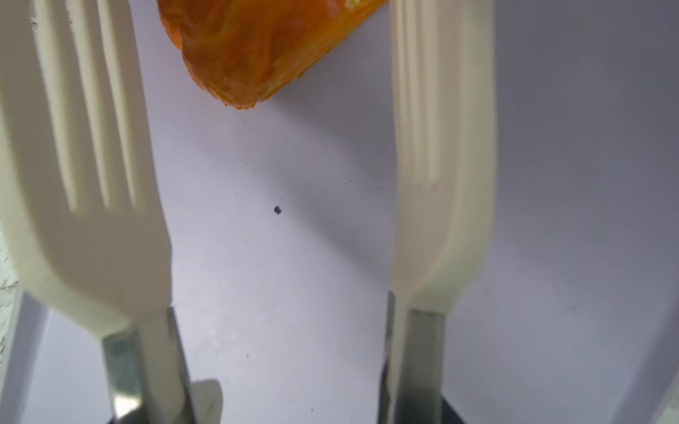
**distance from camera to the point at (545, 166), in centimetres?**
Roughly 16.3 centimetres.

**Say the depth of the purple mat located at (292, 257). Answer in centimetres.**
Maybe 15.8 centimetres.

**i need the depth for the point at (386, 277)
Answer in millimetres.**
It's about 166 millimetres away.

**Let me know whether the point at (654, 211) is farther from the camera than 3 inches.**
Yes

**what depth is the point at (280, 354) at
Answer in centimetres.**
Depth: 16.9 centimetres.

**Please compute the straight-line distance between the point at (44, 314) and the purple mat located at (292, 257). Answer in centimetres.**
Looks like 11.0 centimetres.

